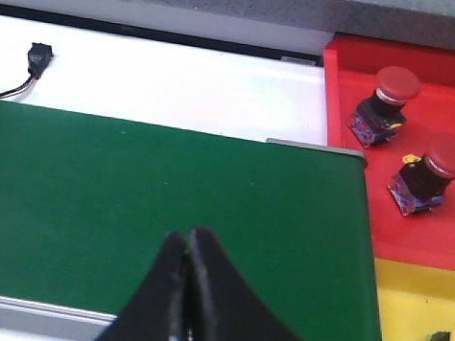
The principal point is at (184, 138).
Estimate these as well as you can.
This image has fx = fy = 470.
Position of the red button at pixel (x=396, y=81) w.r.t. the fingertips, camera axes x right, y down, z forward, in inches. 7.0, -3.2, 11.3
